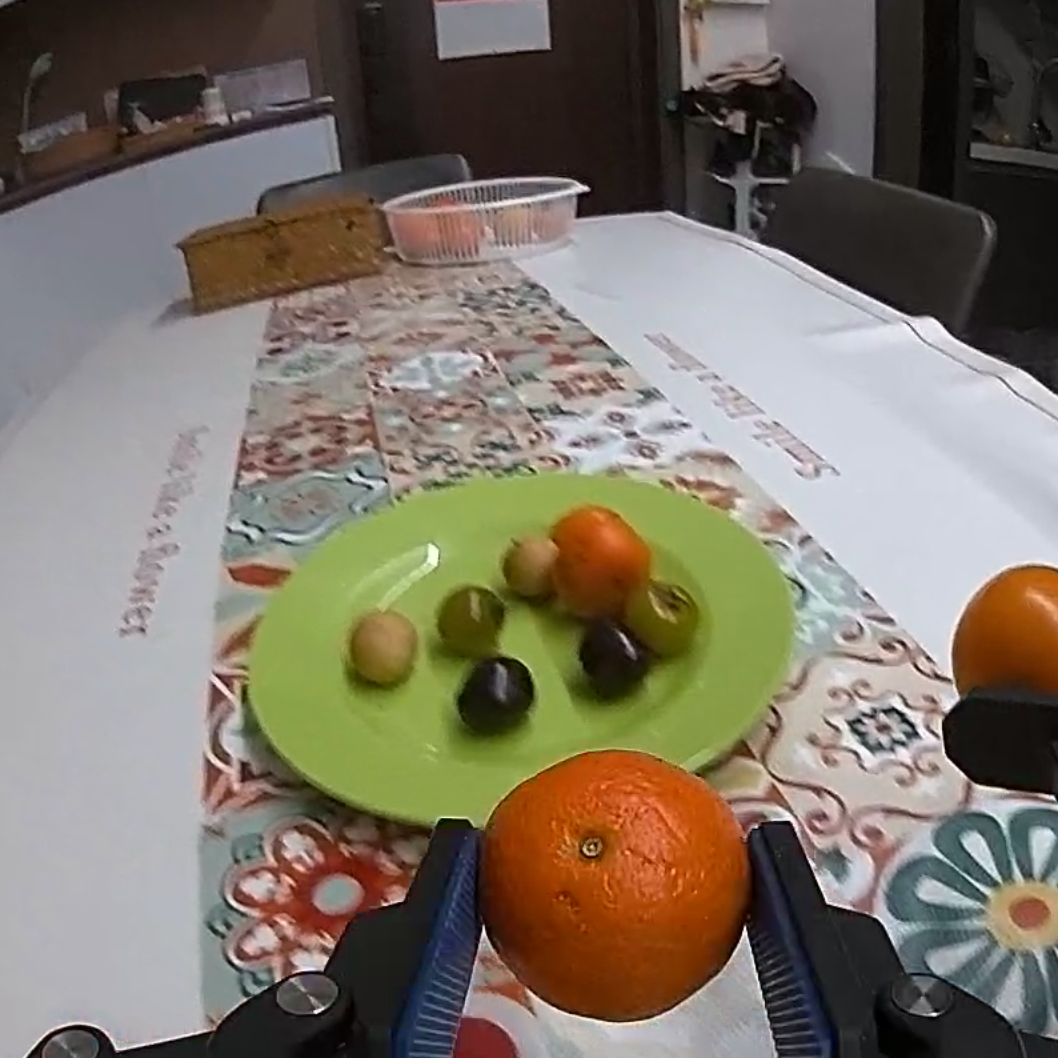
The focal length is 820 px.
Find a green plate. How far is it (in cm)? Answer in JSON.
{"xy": [396, 753], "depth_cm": 27.4}
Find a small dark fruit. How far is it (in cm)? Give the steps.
Position in the image: (492, 705)
Opposite edges: (477, 734), (514, 658)
Apparent size = sqrt((514 - 477)^2 + (734 - 658)^2) = 85 px
True size: about 2.9 cm
Depth = focal length * true size / apparent size = 820 * 2.9 / 85 = 28.0 cm
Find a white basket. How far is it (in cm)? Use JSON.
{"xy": [485, 217], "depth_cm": 87.1}
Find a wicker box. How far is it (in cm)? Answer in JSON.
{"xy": [315, 241], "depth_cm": 86.2}
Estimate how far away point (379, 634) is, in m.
0.300
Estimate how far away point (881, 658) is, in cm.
31.6
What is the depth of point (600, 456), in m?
0.465
